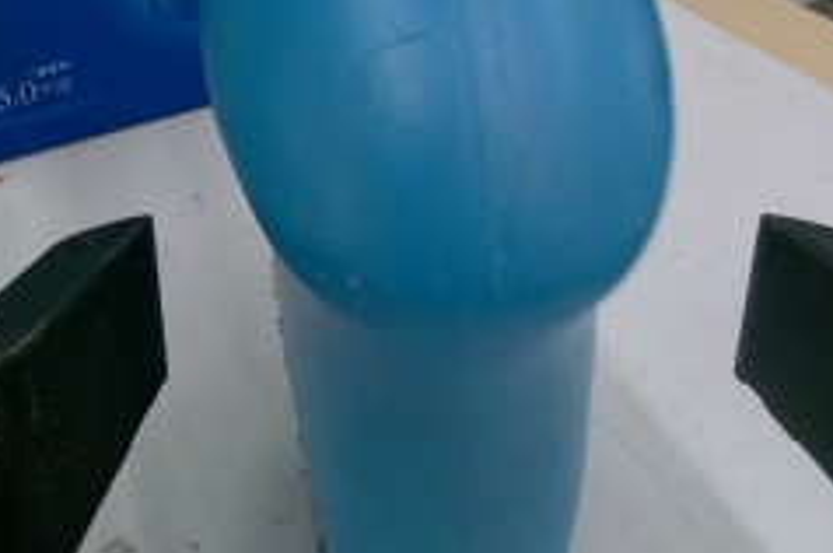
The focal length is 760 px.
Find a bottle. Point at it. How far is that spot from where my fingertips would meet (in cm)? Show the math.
Where the fingertips would meet: at (440, 260), depth ≈ 11.2 cm
Bottle: at (435, 43), depth ≈ 6.8 cm
Forward = object depth − fingertip depth = 6.8 − 11.2 = -4.4 cm
Right of the fingertips ≈ -0.4 cm
Down from the fingertips ≈ -2.2 cm
Total distance = √(forward² + right² + down²) = √((-4.4)² + (-0.4)² + (-2.2)²) = 4.9 cm
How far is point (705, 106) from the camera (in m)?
0.342
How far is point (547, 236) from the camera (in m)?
0.069
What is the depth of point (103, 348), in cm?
8.3
